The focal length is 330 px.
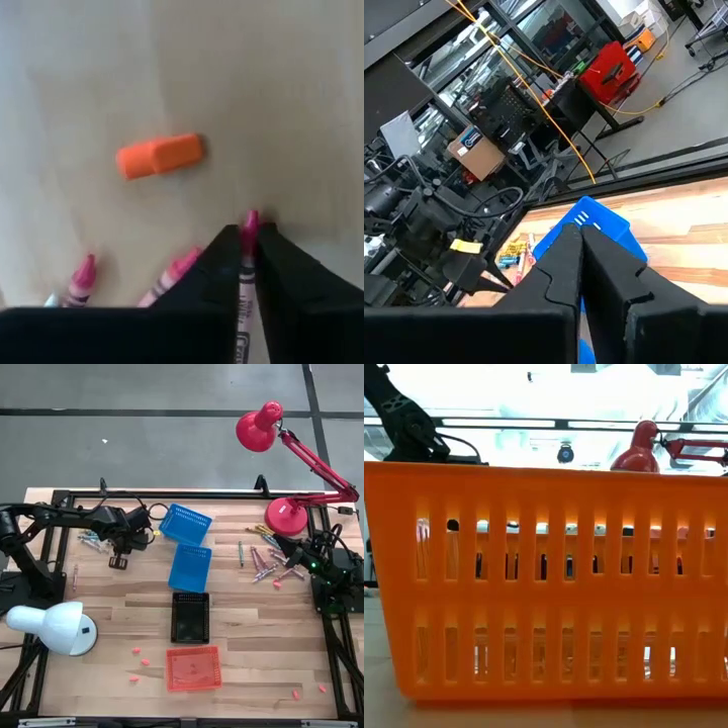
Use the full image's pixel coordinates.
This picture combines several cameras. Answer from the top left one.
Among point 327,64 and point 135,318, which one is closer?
point 135,318

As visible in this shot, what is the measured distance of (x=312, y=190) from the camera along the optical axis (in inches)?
3.74

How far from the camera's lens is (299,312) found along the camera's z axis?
58 mm

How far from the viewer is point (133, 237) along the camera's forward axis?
11.7 centimetres

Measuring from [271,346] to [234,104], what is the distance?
6.5 centimetres

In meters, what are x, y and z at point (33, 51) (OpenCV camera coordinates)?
(-0.045, -0.040, 0.105)

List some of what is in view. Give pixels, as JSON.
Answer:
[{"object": "pink crayon", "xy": [247, 265]}]

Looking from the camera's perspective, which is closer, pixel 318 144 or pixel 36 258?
pixel 318 144

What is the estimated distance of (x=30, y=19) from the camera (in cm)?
10.2

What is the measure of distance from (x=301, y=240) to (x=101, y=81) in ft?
0.260

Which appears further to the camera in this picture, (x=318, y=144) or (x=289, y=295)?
(x=318, y=144)

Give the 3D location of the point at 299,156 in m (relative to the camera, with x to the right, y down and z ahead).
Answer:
(0.035, -0.008, 0.093)

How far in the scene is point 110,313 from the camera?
3.6cm

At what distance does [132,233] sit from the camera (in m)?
0.116

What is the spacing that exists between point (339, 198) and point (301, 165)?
16mm

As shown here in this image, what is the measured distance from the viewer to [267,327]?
0.082 meters

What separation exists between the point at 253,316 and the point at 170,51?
0.092m

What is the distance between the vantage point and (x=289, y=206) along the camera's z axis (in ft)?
0.323
